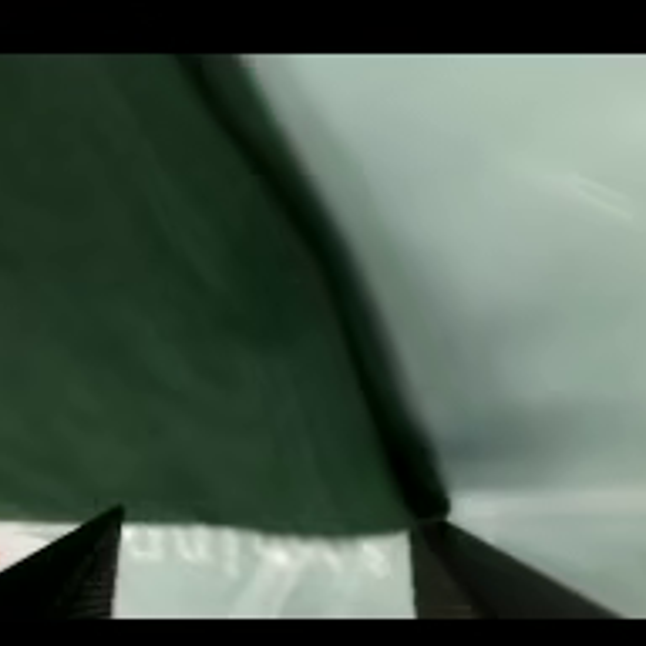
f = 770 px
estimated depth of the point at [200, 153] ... 6.3 in
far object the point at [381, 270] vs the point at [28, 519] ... The point at [28, 519]
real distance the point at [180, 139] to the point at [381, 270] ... 2.0 in
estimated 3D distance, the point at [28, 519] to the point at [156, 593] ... 2.2 in
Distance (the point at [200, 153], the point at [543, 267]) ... 2.8 in
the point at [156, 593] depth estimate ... 10.6 in
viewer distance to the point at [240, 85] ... 5.9 in
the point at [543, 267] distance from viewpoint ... 5.7 in
